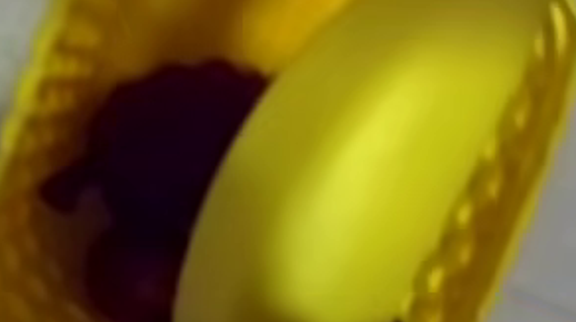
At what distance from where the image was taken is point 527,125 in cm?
27.6

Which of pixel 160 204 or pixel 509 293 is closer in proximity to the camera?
pixel 160 204

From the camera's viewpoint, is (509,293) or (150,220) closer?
(150,220)

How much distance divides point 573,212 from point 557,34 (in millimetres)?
147

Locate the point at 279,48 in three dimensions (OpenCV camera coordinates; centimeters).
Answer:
(-0.4, -4.8, 32.4)

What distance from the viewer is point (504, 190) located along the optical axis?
0.278m

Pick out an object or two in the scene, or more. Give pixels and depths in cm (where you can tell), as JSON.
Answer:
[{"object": "basket", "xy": [56, 131]}, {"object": "yellow banana", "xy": [361, 204]}, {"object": "red fruit", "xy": [133, 277], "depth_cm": 28.6}]

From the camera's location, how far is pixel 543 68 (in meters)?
0.276

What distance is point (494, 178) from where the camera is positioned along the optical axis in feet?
0.936

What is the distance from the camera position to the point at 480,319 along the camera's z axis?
263 millimetres

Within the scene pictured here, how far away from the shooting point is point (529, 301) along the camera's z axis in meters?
0.384

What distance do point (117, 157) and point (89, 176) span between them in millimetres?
14

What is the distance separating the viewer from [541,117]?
0.271 m

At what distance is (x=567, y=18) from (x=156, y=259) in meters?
0.175

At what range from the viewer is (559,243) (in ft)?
1.257

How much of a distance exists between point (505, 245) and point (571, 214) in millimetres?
138

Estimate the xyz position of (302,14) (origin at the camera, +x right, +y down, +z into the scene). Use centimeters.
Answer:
(0.6, -6.2, 32.4)
